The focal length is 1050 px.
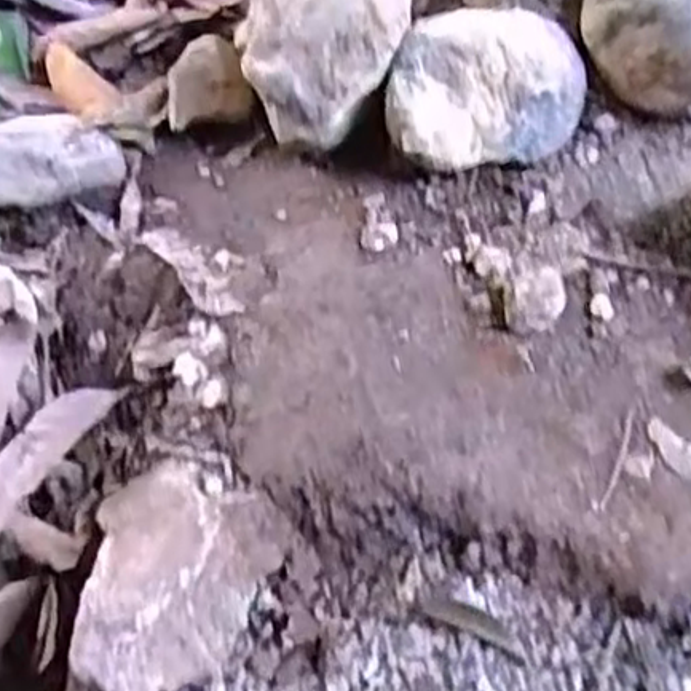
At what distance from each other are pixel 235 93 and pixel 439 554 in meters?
0.330

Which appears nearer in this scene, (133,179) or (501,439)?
(501,439)

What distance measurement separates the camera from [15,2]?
76.9cm

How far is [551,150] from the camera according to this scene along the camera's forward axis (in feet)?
2.089

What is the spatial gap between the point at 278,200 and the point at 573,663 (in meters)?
0.314

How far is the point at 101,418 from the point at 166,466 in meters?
0.080

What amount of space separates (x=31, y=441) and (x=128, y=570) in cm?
13.1

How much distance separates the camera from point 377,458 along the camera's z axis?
21.77 inches

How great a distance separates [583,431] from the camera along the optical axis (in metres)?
0.561

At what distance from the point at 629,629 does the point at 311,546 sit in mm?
168

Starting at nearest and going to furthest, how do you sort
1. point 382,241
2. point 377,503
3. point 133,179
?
1. point 377,503
2. point 382,241
3. point 133,179

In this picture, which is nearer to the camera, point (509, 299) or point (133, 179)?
point (509, 299)

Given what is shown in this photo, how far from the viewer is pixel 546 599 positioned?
537 millimetres

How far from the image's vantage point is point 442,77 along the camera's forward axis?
0.601m

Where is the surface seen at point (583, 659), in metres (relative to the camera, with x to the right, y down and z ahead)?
(0.120, 0.158, 0.529)

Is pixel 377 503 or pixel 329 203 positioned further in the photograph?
pixel 329 203

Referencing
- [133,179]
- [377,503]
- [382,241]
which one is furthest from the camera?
[133,179]

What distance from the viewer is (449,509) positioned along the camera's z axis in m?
0.549

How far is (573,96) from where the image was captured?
626mm

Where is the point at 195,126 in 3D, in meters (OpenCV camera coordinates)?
(-0.098, -0.143, 0.685)

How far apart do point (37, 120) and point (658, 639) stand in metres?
0.498

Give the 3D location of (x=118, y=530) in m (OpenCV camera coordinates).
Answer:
(-0.122, 0.100, 0.566)

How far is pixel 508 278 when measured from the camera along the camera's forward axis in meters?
0.595
